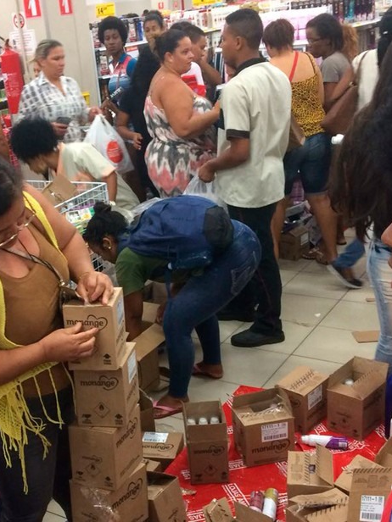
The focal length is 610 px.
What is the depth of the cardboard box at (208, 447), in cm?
278.7
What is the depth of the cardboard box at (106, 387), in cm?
199.7
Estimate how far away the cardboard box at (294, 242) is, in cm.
514.8
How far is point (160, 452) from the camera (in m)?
2.854
